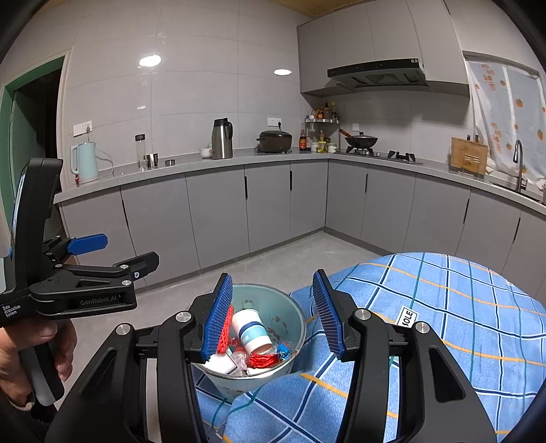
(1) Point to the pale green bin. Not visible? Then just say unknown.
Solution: [266, 296]
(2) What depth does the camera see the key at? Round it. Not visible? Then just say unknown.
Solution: unknown
